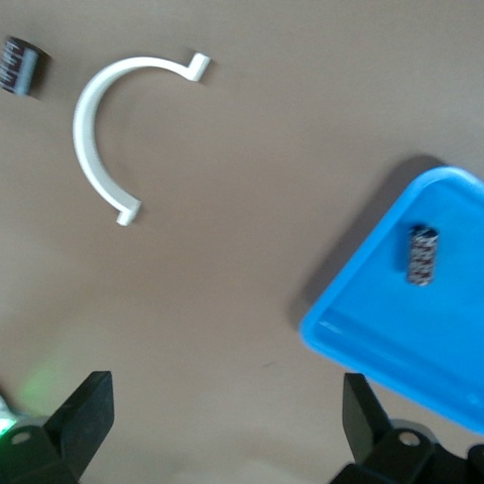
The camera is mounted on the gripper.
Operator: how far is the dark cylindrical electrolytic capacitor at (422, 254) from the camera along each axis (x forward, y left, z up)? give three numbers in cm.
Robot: 41.6, -18.2, -0.9
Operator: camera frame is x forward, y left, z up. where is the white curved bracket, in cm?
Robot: 42.6, 15.0, 5.5
